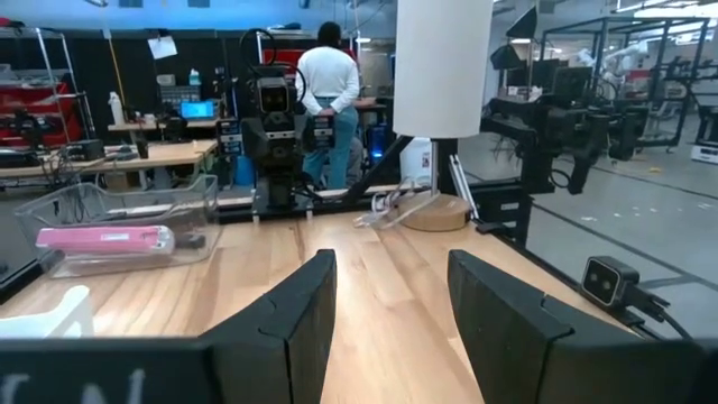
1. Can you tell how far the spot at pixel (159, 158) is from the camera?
202.6 centimetres
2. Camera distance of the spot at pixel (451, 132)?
60.3 centimetres
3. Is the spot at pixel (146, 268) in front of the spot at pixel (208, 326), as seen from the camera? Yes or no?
no
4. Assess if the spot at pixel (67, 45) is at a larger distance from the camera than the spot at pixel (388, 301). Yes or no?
yes
